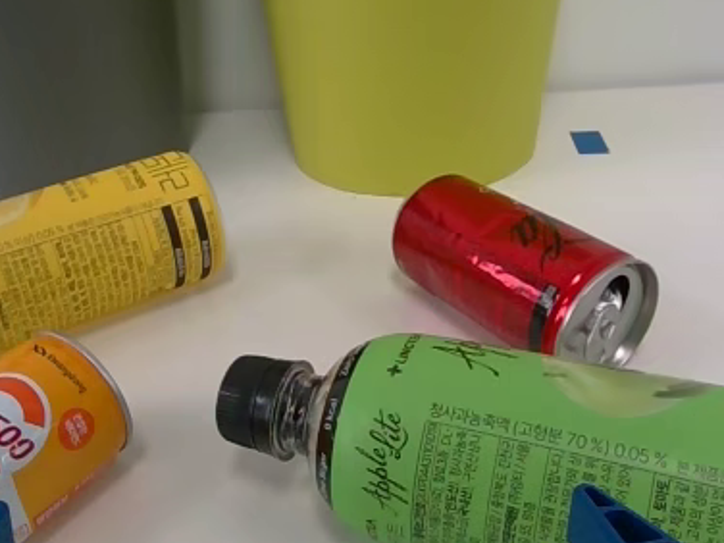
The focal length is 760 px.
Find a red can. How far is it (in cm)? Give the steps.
Position in the image: (520, 276)
Edge pixels: (399, 217), (644, 334)
Apparent size = sqrt((644 - 399)^2 + (334 - 217)^2) = 272 px
Real size ≈ 11.0 cm
Distance from the camera = focal length * real size / apparent size = 760 * 11.0 / 272 = 30.7 cm
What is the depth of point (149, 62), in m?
0.47
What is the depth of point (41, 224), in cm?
32.1
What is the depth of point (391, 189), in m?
0.44
